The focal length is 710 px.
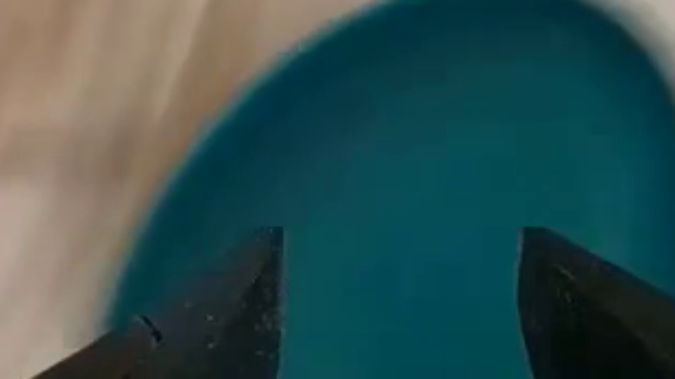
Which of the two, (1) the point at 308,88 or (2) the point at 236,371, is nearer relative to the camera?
(2) the point at 236,371

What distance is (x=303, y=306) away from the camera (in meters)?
0.208

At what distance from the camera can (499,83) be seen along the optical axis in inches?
8.31

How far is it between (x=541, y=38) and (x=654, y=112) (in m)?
0.064

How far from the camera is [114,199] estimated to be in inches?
6.77

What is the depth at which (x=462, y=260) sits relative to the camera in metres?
0.232

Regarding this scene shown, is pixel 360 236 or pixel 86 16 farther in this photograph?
pixel 360 236

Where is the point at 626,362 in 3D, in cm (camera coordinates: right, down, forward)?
(3.0, 1.8, 7.5)

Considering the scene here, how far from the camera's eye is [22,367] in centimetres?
17.8

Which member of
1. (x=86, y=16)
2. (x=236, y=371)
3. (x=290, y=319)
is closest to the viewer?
(x=236, y=371)

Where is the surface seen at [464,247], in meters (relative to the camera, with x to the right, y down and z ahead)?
(0.041, 0.018, 0.231)

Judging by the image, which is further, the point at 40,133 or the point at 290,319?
the point at 290,319

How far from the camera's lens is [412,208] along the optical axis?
0.214 m

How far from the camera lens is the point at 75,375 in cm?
6.3

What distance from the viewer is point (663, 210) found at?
0.875 feet

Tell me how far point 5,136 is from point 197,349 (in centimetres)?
11.0

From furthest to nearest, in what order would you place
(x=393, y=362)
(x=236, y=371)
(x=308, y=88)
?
(x=393, y=362)
(x=308, y=88)
(x=236, y=371)

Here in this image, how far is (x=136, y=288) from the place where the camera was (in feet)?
0.588

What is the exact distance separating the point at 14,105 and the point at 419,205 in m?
0.116

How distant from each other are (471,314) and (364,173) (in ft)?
0.245

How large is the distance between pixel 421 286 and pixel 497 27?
8.5 centimetres

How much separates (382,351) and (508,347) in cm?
5.5

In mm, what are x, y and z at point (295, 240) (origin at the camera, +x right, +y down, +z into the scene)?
(-12, 14, 198)
